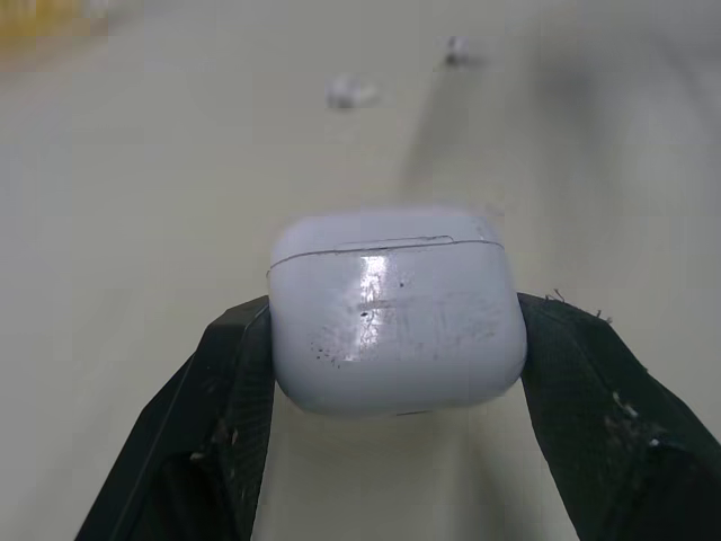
Prompt: Depth check: which is nearer the camera, the spot at pixel <391, 180> or the earbud case @ <398, 311>? Return JSON.
Response: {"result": "earbud case @ <398, 311>"}

Prompt: Depth check: which is nearer the camera, the spot at pixel <361, 103> or the spot at pixel <326, 342>? Return JSON.
Response: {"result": "spot at pixel <326, 342>"}

Prompt: Depth check: which is nearer the camera, the spot at pixel <353, 409> or the spot at pixel <452, 82>? Return JSON.
Response: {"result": "spot at pixel <353, 409>"}

Prompt: What's the straight distance from the spot at pixel <452, 82> over to the earbud case @ <398, 311> (cm)? Return JSON.
Response: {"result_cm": 24.7}

Prompt: Tell me how far it is between the spot at pixel <353, 409> and the spot at pixel <391, 180>. [cm] Return JSON.
Response: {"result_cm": 15.6}

Prompt: camera to the spot at pixel <595, 324> distance pls
[cm] Return JSON.
Response: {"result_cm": 7.8}

Prompt: What's the z-distance of the spot at pixel <364, 237> from the camera (cm)? Return JSON.
Response: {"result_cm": 9.2}

